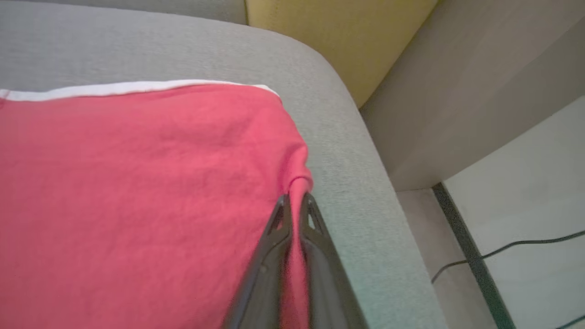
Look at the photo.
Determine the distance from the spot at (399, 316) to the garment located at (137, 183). 19.6 cm
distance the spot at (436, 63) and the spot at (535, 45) 14.6 cm
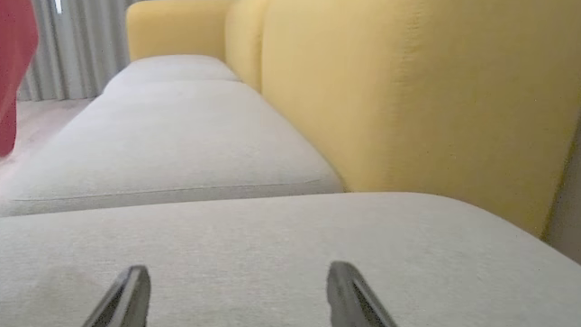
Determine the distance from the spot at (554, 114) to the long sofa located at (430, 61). 20.9 cm
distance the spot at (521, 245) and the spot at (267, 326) 28.2 cm
